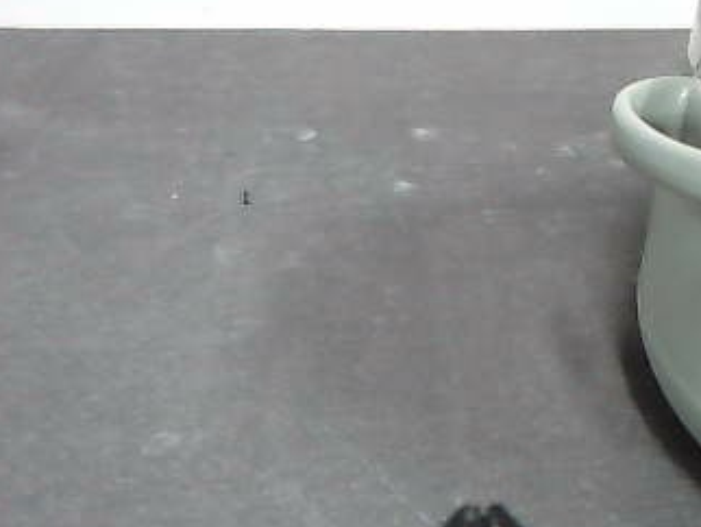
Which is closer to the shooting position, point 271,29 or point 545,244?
point 545,244

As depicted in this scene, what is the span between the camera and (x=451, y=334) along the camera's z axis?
381mm

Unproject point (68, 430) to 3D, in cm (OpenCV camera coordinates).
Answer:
(-9.2, 5.5, 33.8)

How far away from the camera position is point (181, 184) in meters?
0.508

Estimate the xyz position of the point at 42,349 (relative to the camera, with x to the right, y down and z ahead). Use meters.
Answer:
(-0.112, 0.032, 0.380)

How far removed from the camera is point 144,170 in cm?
52.2

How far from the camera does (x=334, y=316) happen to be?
394mm

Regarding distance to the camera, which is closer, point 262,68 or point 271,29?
point 262,68

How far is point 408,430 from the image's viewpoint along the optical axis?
0.330 m

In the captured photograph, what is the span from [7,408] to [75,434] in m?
0.029

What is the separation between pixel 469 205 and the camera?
48.0cm

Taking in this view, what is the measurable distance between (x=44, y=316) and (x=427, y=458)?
16.9cm

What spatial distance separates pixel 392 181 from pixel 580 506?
0.248 m

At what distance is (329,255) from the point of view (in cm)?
43.8

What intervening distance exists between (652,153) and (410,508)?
5.21 inches

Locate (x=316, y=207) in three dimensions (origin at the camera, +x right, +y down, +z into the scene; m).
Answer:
(-0.016, -0.026, 0.480)

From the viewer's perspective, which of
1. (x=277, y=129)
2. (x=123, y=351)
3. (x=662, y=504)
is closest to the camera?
(x=662, y=504)

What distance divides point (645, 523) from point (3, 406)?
21.7cm

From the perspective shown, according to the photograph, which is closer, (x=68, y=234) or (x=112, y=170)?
(x=68, y=234)

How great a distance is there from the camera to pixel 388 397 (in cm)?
34.6

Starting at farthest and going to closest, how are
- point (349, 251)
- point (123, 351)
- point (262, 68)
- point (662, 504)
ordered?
point (262, 68) → point (349, 251) → point (123, 351) → point (662, 504)

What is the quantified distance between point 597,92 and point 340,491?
1.302 ft

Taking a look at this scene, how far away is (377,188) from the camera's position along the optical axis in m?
0.500
